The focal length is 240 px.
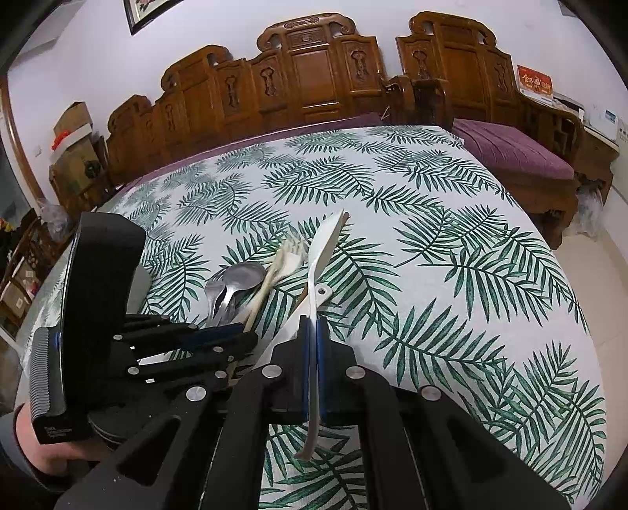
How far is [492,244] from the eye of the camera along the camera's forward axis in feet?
0.715

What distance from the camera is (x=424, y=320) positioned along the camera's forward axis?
0.597 ft

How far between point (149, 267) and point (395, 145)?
51.4 centimetres

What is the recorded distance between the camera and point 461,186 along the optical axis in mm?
304

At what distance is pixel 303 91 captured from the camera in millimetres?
1023

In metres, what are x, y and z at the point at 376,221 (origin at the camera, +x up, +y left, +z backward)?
(0.052, -0.077, -0.281)

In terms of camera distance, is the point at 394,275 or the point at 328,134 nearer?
the point at 394,275

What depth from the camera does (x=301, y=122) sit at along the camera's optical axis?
1.115 meters

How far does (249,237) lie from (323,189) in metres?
0.136

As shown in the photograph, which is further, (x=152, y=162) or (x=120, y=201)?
(x=152, y=162)

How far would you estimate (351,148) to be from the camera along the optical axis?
0.463 metres

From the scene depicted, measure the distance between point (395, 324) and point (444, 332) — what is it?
4.3 centimetres

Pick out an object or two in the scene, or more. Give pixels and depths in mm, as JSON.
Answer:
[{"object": "plastic fork", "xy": [292, 257], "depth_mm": 261}]

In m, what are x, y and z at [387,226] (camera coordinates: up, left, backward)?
(0.045, -0.088, -0.272)

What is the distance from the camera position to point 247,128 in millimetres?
1170

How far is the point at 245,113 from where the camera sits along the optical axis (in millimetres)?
1123

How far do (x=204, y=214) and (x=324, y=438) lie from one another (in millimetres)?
380

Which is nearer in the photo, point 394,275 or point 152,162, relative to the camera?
point 394,275
